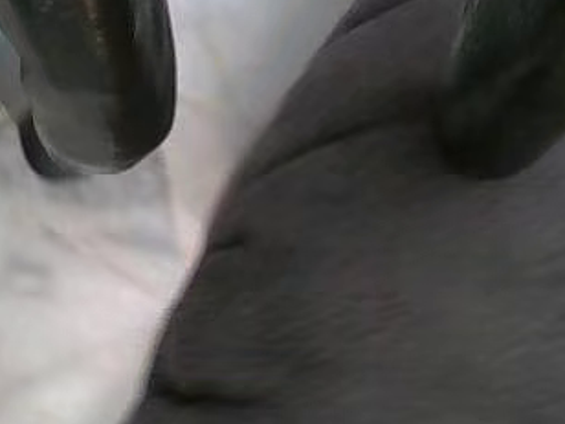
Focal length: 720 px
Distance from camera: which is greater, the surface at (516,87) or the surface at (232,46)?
the surface at (232,46)

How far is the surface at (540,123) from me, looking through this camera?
roughly 0.087 m

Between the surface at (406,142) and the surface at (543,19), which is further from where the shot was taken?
the surface at (406,142)

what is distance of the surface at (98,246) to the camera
roughly 0.631 m

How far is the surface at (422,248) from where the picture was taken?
roughly 0.095 m

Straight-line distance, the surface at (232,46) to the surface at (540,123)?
roughly 0.562 m

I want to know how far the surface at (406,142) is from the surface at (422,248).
roughly 0.019 m

